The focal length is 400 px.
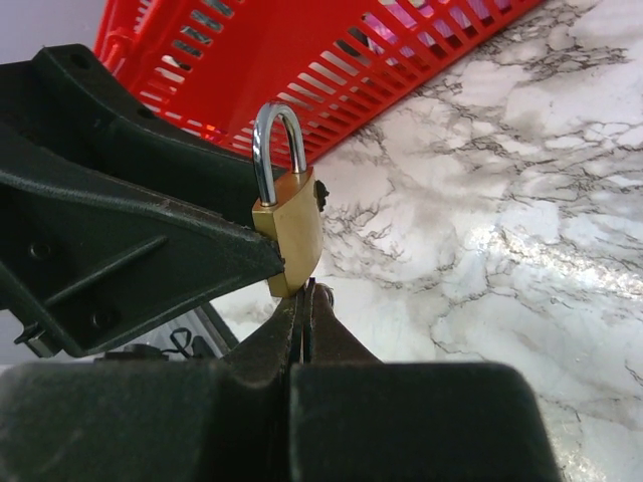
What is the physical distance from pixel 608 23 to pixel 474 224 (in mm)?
162

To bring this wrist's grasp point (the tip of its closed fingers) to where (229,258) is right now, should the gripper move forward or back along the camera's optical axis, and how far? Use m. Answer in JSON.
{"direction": "back", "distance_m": 0.034}

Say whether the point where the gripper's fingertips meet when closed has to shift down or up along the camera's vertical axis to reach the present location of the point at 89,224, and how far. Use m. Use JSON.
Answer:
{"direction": "up", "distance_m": 0.025}

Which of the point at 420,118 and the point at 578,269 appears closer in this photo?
the point at 578,269

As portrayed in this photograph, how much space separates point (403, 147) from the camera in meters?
0.383

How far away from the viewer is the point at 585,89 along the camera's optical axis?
0.881ft

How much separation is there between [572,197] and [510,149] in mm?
62

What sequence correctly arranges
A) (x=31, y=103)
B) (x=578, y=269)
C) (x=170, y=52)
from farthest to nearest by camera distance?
1. (x=170, y=52)
2. (x=578, y=269)
3. (x=31, y=103)

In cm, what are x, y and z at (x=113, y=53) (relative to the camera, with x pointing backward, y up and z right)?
(-28.3, 13.7, -15.3)

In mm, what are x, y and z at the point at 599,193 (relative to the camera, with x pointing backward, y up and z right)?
(-246, 32, 174)

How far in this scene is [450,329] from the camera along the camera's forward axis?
0.299 m

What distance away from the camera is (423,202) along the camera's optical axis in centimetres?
34.8

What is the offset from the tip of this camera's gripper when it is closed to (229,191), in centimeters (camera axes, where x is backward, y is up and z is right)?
(-0.3, 4.0, -3.0)

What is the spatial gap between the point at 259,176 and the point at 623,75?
10.67 inches

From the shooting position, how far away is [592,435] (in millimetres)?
219

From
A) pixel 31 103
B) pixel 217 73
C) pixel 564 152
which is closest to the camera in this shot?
pixel 31 103

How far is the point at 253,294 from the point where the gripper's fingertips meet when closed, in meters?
0.383

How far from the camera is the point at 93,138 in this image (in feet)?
0.518

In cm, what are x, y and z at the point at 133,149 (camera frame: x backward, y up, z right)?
(-15.5, 3.7, -7.5)

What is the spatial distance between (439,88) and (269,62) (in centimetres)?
15.8

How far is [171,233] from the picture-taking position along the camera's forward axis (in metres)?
0.116

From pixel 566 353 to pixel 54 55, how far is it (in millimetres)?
299

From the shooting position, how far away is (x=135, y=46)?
0.283m

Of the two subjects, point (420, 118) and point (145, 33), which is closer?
point (145, 33)

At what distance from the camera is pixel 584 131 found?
0.262 meters

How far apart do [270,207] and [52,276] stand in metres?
0.078

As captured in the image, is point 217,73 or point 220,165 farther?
point 217,73
